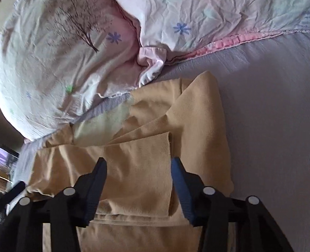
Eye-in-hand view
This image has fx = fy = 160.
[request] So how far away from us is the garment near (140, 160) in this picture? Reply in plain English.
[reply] It's 19.0 cm away.
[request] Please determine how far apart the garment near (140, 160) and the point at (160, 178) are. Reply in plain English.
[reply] Looks like 3.7 cm.
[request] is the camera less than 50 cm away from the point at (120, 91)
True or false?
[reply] True
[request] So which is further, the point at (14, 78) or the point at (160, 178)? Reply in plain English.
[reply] The more distant is the point at (14, 78).
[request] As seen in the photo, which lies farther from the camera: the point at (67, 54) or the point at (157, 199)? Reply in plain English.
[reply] The point at (67, 54) is the farther one.
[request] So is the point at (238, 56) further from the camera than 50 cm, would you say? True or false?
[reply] False
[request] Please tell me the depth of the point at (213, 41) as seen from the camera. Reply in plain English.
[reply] I'd estimate 22.8 cm.
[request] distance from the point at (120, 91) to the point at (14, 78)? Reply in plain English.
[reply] Around 25.1 cm.
